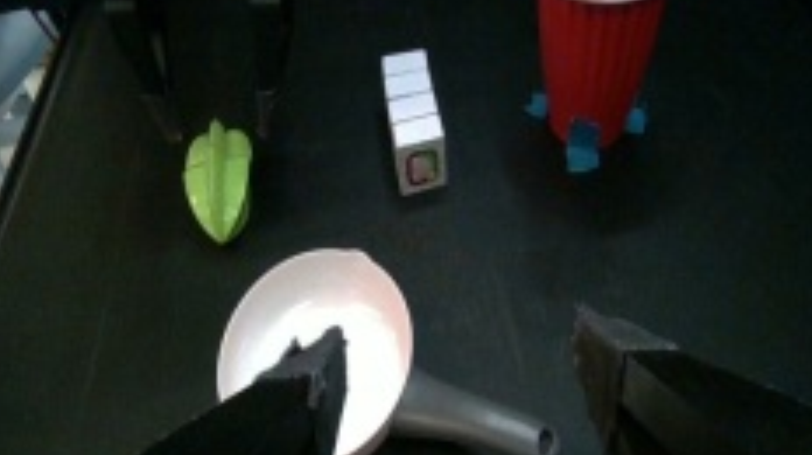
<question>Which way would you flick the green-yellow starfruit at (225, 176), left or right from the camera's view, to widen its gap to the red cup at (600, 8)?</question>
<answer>left</answer>
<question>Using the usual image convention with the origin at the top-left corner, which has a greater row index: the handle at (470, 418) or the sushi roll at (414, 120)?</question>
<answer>the handle</answer>
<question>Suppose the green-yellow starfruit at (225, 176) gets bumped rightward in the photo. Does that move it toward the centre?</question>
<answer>yes</answer>
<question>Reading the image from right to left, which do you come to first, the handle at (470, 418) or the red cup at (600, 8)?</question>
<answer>the red cup</answer>
